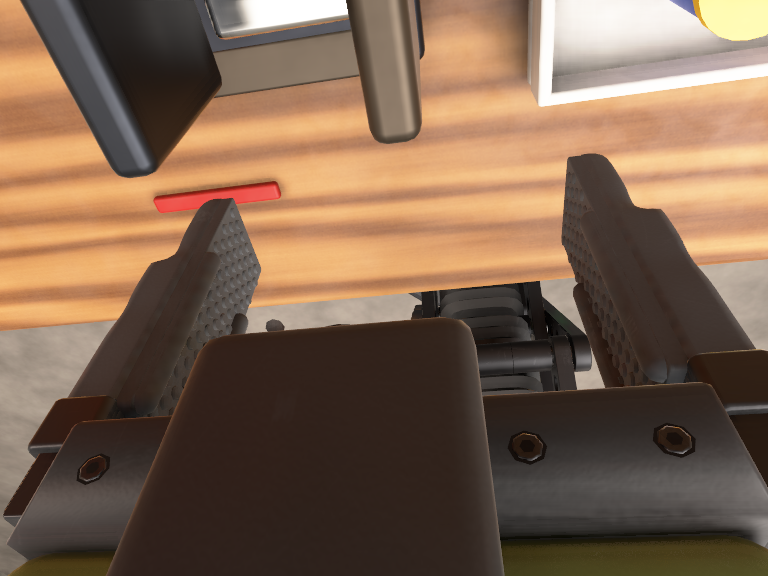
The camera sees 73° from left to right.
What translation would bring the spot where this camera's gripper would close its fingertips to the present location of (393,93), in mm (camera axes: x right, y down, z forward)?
(-1, -63, 70)

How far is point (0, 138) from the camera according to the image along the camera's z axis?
1.617 feet

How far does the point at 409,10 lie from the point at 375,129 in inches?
1.98

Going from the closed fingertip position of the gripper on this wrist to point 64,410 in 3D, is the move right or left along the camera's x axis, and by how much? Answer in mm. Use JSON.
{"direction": "left", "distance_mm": 64}

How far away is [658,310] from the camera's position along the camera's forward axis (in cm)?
9.4

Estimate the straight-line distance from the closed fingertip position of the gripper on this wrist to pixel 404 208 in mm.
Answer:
374

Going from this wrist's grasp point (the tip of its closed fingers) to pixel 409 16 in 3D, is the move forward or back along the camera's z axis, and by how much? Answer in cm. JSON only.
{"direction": "forward", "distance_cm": 5.6}

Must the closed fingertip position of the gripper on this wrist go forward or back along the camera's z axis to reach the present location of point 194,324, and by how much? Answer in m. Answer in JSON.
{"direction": "back", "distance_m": 0.034}

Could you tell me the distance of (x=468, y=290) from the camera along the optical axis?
91.7 centimetres

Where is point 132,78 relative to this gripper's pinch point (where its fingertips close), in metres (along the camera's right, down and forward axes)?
(-0.123, -0.077, 0.087)

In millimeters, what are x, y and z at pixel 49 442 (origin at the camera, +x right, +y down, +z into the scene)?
(-58, 27, 91)

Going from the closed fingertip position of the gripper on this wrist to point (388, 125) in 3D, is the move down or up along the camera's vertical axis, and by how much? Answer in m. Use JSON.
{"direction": "up", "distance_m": 0.052}

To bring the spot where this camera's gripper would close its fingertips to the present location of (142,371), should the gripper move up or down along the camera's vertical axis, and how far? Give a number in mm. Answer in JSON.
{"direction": "down", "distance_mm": 38}

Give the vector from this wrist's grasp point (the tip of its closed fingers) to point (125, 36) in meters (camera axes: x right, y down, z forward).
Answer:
(-0.125, -0.096, 0.085)

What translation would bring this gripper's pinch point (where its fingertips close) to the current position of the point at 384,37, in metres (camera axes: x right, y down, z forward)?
(-0.005, -0.081, 0.055)

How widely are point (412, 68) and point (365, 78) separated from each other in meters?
0.021

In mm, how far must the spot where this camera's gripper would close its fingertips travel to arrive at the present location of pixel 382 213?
378

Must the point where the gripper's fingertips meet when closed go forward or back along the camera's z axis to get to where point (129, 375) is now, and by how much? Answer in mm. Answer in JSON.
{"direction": "back", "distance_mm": 53}

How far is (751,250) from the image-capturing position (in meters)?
0.542

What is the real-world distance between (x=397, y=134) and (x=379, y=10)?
0.052 m
